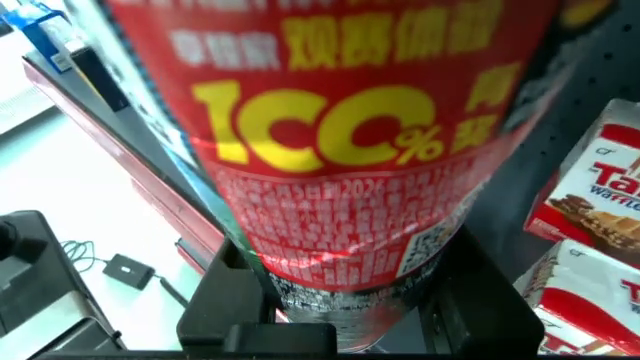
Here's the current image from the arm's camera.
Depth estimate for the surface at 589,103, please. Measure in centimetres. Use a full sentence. The z-distance from the camera to the surface at 589,103 is 30.8 centimeters.
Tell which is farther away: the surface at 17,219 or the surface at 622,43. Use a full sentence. Looking at the surface at 17,219 and the surface at 622,43, the one further back is the surface at 17,219.
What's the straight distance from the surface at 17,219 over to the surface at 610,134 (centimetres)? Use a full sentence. From the surface at 17,219 to the surface at 610,134 it is 73.2 centimeters.
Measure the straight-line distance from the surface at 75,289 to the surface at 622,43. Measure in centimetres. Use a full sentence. Going straight from the surface at 75,289 to the surface at 622,43 covers 67.2 centimeters.
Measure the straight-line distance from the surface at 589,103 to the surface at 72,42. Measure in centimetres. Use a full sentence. The Euclidean distance from the surface at 589,103 to the surface at 72,42 measures 69.5 centimeters.
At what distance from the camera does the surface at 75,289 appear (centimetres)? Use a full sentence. The camera depth at the surface at 75,289 is 45.5 centimeters.
